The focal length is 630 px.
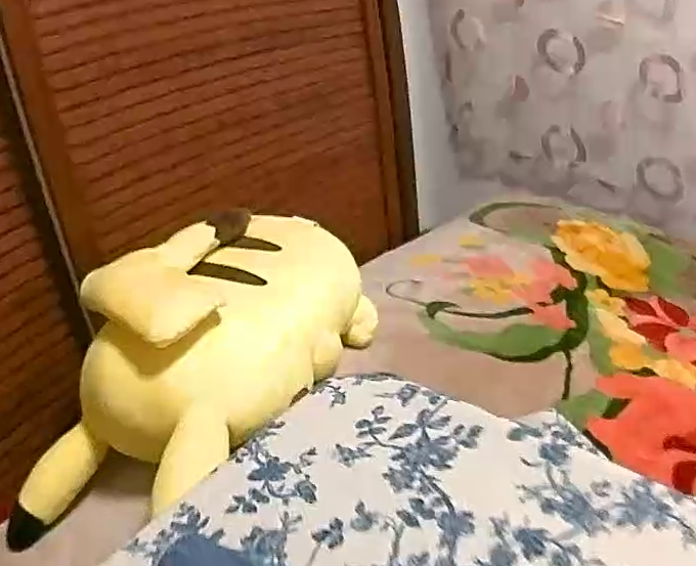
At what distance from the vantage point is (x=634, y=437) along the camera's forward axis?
2.357ft

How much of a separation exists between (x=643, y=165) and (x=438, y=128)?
71.2 centimetres

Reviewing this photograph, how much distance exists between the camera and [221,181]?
902 mm

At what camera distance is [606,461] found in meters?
0.327

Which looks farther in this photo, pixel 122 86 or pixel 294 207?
pixel 294 207

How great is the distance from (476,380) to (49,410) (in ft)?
1.812

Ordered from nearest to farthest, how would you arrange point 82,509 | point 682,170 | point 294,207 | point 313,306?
point 82,509 → point 313,306 → point 294,207 → point 682,170

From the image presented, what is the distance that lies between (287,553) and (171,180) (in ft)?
2.096

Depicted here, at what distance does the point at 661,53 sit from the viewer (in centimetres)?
161.3

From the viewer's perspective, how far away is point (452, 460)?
0.338m

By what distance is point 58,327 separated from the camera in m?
0.756

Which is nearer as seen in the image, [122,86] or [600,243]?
[122,86]

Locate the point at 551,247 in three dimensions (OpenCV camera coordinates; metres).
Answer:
(0.379, -0.083, 1.159)

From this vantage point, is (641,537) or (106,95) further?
(106,95)

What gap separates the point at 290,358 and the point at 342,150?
56.7 cm

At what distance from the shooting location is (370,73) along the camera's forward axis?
1149 mm

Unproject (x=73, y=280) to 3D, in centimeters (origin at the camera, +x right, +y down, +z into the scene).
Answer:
(-33.1, -1.4, 73.3)

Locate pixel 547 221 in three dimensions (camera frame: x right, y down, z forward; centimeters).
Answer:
(40.4, -14.1, 126.3)

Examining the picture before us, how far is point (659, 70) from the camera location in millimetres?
1637

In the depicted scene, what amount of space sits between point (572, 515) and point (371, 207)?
0.958 meters

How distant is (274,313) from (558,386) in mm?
384

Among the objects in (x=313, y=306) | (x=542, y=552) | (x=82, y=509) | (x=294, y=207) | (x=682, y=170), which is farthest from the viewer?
(x=682, y=170)

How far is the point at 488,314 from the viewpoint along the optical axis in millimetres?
924
